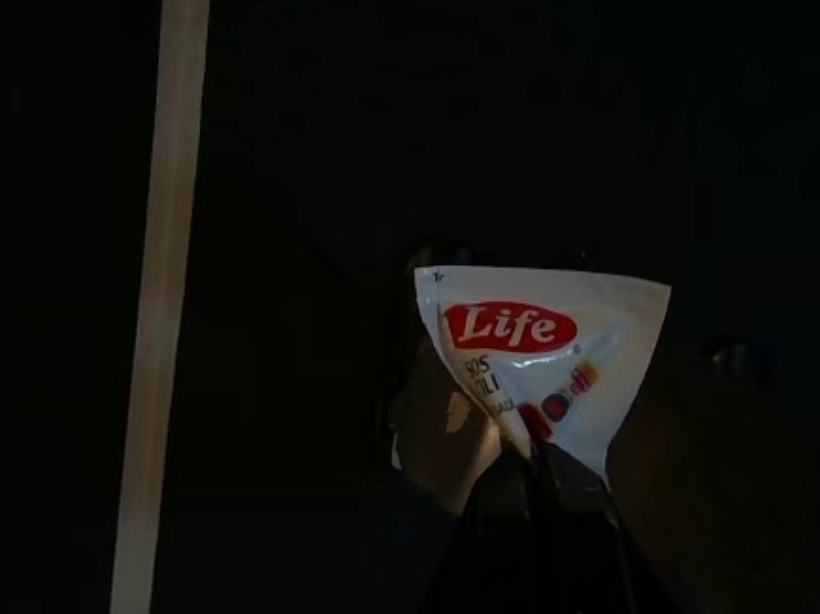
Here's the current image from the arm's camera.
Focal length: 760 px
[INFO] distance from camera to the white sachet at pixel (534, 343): 124 mm
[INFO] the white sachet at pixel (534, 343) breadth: 39 mm
